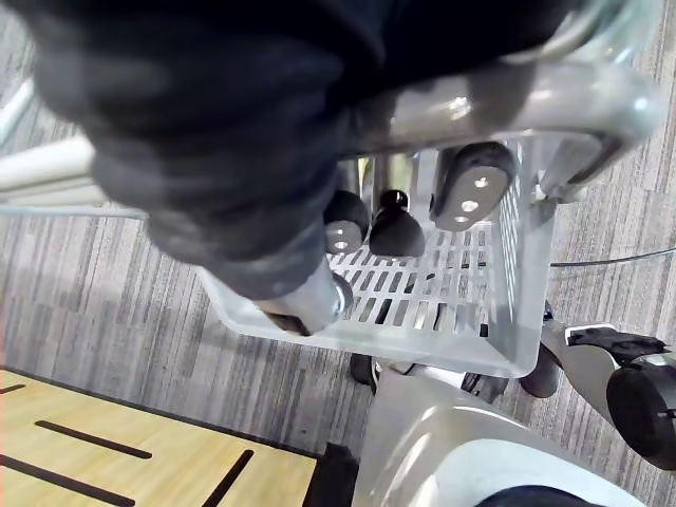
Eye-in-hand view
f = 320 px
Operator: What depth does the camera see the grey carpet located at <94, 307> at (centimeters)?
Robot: About 77cm.
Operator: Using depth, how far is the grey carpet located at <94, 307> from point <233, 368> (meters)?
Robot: Roughly 0.38m in a straight line.
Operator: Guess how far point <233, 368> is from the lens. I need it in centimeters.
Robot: About 72cm.
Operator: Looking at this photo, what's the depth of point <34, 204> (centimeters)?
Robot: Roughly 10cm.
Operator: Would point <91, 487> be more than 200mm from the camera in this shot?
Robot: yes
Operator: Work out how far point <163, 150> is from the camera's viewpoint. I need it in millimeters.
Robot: Approximately 50mm.
